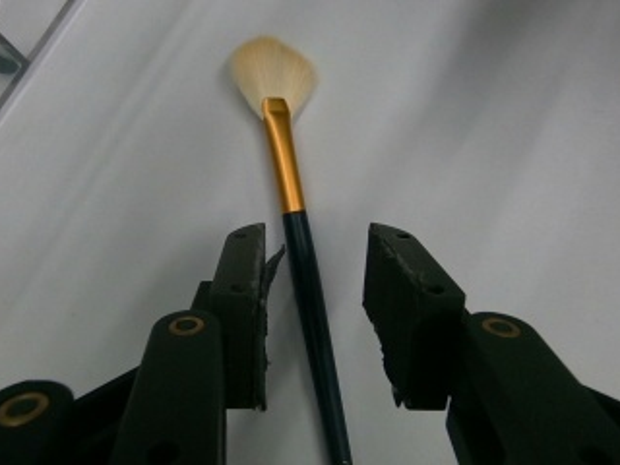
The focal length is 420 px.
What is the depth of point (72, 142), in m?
0.129
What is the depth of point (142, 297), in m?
0.125
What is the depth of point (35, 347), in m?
0.122
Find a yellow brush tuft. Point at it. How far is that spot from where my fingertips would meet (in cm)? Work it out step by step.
Where the fingertips would meet: at (316, 260), depth ≈ 11.4 cm
Yellow brush tuft: at (274, 72), depth ≈ 12.9 cm
Ahead = object depth - fingertip depth = 12.9 - 11.4 = 1.5 cm
Right of the fingertips ≈ -1.2 cm
Down from the fingertips ≈ -5.7 cm
Total distance = sqrt(ahead^2 + right^2 + down^2) = sqrt(1.5^2 + (-1.2)^2 + (-5.7)^2) = 6.0 cm
